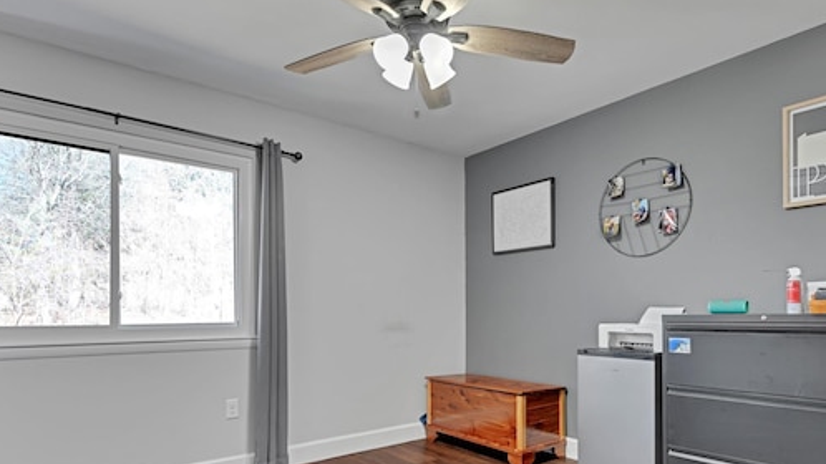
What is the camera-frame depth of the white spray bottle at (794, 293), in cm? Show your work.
Edge pixels: (794, 266), (794, 314)
Real size across the line of sight ≈ 22.4 cm
Size in pixels = 314 - 266 = 48 px
Focal length ≈ 500 px
Distance from the camera = focal length * real size / size in pixels = 500 * 22.4 / 48 = 233.3 cm
